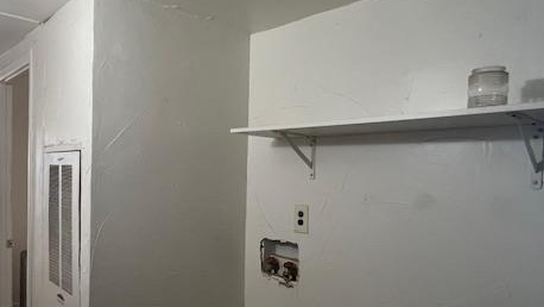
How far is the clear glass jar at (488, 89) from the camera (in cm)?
122.0
